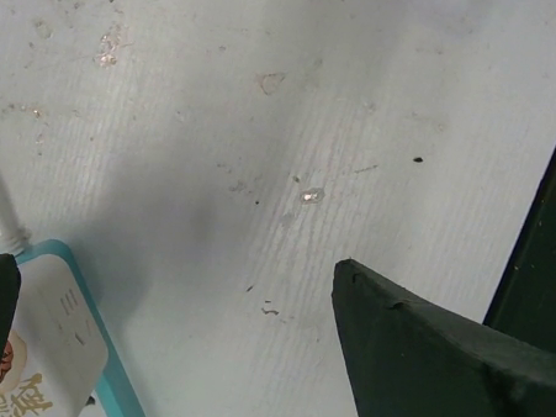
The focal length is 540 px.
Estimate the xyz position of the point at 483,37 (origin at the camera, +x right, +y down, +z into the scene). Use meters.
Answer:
(0.098, -0.083, 0.277)

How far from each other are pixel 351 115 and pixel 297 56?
1.55 inches

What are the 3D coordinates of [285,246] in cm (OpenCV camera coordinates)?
(0.3, 1.9, 27.4)

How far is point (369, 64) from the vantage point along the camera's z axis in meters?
0.269

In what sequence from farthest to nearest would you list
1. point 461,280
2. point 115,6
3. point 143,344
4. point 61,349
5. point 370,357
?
point 461,280, point 143,344, point 115,6, point 61,349, point 370,357

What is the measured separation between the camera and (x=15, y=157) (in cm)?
24.5

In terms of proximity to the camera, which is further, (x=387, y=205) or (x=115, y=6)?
(x=387, y=205)

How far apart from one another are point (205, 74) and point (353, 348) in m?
0.165

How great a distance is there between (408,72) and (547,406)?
22.9 cm

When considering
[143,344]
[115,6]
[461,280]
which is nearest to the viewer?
[115,6]

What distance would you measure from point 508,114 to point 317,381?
0.545 ft

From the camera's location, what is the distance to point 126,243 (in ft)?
0.854

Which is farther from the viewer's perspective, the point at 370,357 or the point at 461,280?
the point at 461,280

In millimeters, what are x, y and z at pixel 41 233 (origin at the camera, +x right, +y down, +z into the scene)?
(-118, 13, 252)

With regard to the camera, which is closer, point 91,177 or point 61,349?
point 61,349

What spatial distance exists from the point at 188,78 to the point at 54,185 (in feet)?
0.276

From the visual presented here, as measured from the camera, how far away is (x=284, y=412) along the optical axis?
0.941ft

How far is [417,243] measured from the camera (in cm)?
28.6

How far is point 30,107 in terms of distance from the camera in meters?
0.243

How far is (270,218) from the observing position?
271 millimetres

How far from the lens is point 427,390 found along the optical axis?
3.72 inches

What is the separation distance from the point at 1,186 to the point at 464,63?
0.772 feet

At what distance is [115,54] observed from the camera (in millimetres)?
247
